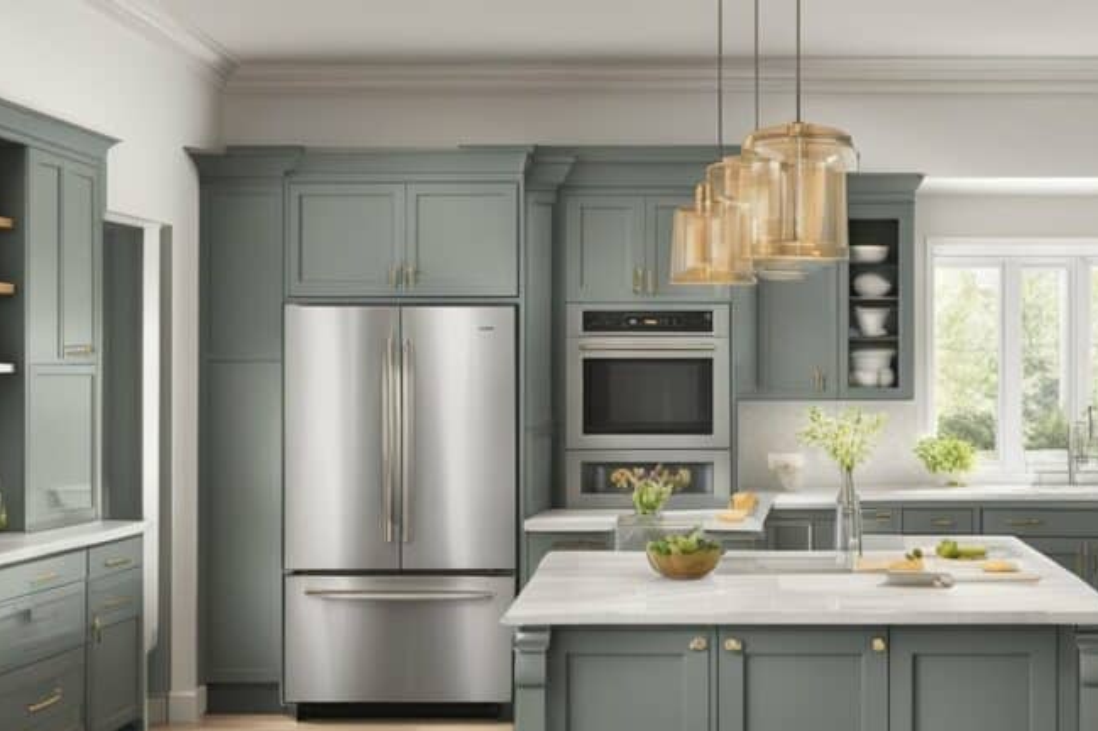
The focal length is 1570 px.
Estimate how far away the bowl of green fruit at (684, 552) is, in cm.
430.5
